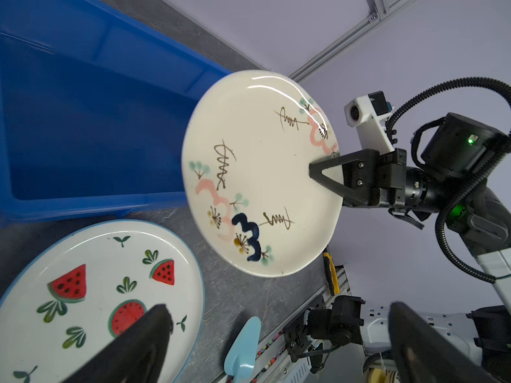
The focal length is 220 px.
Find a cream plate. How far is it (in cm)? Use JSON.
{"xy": [263, 161], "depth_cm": 23.6}
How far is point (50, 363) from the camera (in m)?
0.204
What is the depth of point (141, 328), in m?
0.078
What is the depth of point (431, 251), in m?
0.682
